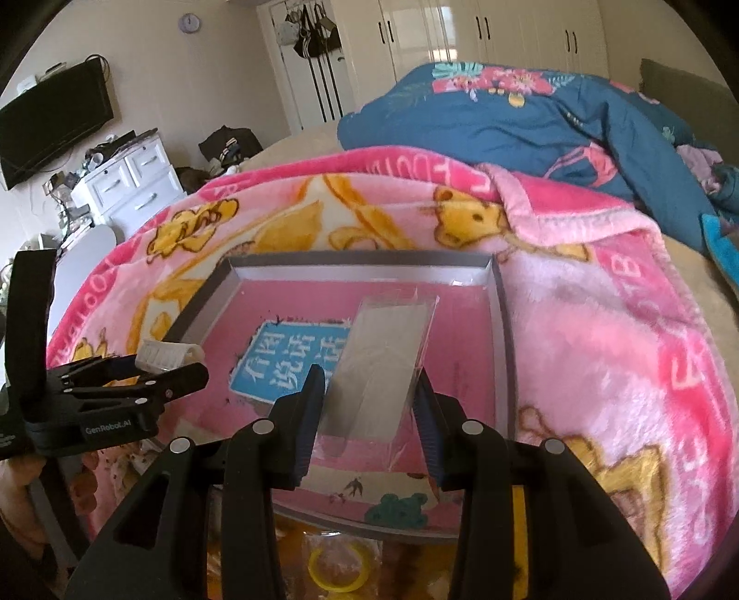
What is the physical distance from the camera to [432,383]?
0.652ft

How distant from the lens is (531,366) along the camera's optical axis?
0.185 m

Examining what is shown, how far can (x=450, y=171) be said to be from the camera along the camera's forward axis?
1.186 feet

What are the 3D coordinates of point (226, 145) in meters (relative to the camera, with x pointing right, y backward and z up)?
(-1.059, -1.693, 1.186)

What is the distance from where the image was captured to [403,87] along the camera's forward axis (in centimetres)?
44.3

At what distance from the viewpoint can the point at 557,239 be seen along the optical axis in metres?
0.276

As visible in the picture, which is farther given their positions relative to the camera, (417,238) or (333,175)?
(333,175)

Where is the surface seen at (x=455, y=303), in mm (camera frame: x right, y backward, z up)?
(80, -250, -1)

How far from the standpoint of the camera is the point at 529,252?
0.867 feet

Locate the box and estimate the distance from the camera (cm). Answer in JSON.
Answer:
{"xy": [504, 323], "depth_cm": 19.1}

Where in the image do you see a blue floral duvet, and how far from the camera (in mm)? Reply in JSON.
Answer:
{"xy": [531, 120], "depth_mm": 318}

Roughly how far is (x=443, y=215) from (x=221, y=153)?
202.0 cm

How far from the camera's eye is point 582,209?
0.275m

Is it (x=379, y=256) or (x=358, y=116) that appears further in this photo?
(x=358, y=116)

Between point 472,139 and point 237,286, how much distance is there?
393 mm

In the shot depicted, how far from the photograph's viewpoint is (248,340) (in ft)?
0.860

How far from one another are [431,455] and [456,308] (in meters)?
0.185

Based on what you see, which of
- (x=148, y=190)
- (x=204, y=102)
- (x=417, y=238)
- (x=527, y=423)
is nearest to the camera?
(x=527, y=423)

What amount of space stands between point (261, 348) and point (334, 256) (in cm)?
11.7

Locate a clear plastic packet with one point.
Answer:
[384,369]
